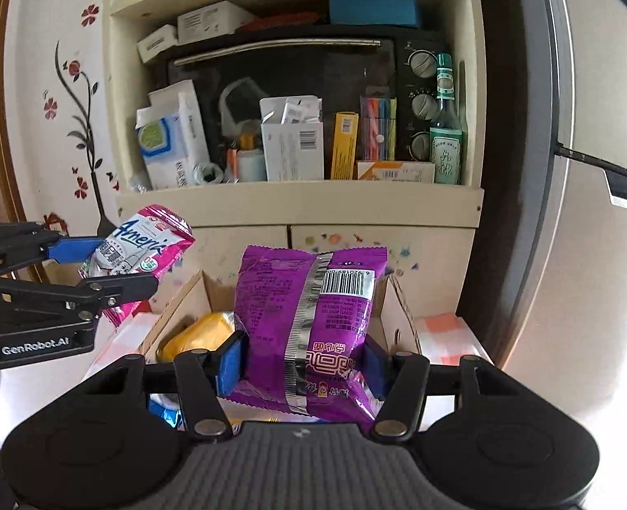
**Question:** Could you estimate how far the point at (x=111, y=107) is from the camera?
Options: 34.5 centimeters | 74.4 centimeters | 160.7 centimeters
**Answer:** 34.5 centimeters

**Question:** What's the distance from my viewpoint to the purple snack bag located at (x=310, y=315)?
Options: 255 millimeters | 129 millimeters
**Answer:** 129 millimeters

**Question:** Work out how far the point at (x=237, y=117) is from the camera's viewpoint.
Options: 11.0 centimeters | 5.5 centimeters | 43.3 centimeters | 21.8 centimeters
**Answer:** 43.3 centimeters

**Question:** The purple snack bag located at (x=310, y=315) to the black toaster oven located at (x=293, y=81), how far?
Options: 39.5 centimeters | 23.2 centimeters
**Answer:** 39.5 centimeters

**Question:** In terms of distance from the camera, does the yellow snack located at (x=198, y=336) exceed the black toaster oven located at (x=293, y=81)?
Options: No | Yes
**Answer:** No

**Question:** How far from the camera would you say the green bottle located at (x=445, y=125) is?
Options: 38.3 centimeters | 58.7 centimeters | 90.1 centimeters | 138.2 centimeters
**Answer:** 38.3 centimeters

